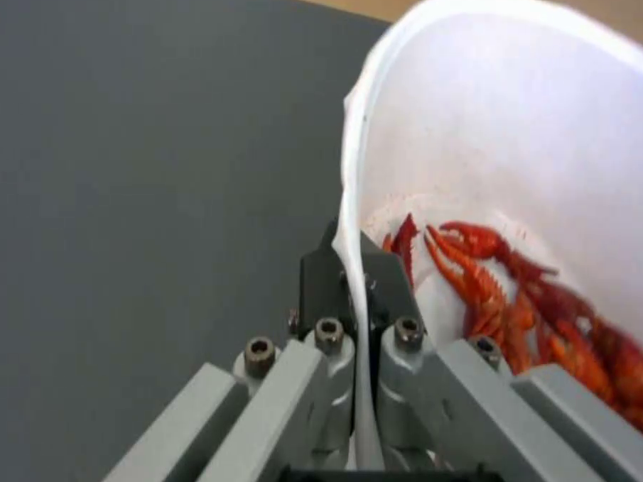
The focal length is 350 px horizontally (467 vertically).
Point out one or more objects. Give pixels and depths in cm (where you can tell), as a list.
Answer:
- shells (527,309)
- bowl (527,131): 20.5 cm

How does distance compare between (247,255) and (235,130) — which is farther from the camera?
(235,130)

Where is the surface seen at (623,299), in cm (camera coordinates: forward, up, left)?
(19.7, -2.5, -17.1)

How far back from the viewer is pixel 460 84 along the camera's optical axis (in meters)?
0.20

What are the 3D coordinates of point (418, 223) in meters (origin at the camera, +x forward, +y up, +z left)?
(0.222, 0.008, -0.062)

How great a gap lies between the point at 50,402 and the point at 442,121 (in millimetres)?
223

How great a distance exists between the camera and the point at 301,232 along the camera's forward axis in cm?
21.5

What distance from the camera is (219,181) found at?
0.22 m

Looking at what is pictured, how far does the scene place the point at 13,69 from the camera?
0.22 metres

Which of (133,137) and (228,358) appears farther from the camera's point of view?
(133,137)

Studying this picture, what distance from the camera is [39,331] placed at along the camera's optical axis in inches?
6.13

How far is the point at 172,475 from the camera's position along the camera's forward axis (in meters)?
0.06

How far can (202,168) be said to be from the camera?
21.9 cm

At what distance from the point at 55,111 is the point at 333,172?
7.04 inches

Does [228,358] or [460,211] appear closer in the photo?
[228,358]

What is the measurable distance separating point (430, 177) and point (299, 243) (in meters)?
0.09

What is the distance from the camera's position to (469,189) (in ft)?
0.74

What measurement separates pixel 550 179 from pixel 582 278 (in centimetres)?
4.9
